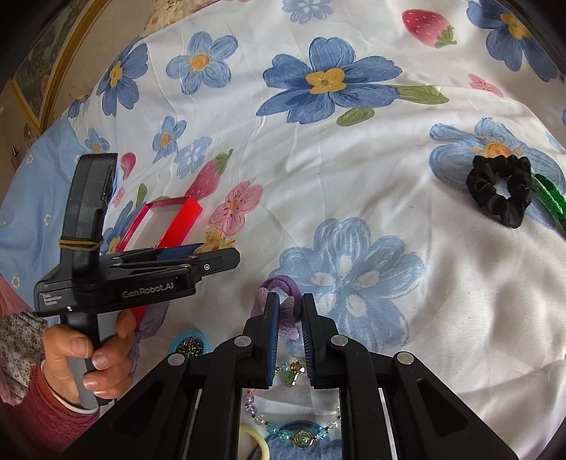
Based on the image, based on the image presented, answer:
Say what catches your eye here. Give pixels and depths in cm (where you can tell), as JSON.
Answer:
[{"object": "bed sheet", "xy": [354, 170], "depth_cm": 18.8}, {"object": "pale blue pillow", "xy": [32, 198]}]

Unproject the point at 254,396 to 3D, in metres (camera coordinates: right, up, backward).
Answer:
(-0.022, -0.102, -0.116)

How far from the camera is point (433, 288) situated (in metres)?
0.112

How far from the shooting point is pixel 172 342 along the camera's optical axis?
0.169 metres

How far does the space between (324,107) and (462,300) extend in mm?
322

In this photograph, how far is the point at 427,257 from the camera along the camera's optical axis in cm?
12.4

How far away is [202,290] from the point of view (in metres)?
0.197

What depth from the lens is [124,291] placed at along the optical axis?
0.098m

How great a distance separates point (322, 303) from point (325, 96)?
1.118 feet

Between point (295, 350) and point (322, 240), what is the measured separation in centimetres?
8.6

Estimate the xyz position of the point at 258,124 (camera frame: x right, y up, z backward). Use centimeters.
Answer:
(-5.1, 20.9, -34.4)

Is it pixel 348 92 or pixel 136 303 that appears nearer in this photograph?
pixel 136 303

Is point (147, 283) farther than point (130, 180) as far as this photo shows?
No

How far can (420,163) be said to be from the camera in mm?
154

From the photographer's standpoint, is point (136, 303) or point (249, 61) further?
point (249, 61)

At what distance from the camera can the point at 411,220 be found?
14.1cm

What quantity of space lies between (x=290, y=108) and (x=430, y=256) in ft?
1.099

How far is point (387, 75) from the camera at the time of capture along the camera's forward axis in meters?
0.264
